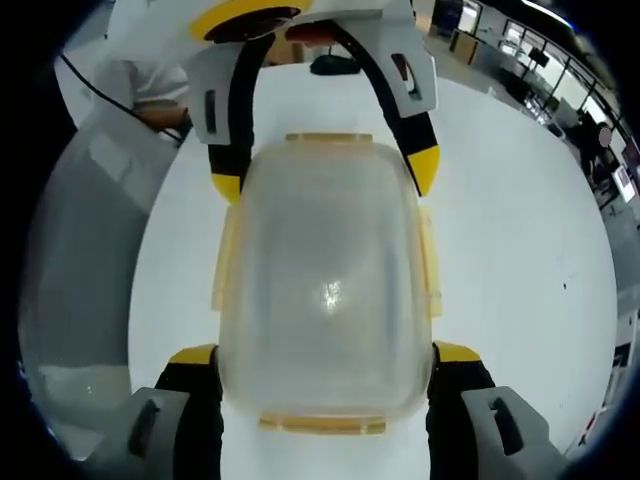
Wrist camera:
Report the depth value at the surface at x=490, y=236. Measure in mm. About 183 millimetres.
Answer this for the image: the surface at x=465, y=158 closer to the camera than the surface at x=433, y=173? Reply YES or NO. NO.
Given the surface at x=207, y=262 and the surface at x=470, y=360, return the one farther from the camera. The surface at x=207, y=262.
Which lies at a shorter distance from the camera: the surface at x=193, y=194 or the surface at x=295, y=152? The surface at x=295, y=152.
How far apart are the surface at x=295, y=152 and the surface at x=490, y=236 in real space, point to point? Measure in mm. About 220 millimetres.
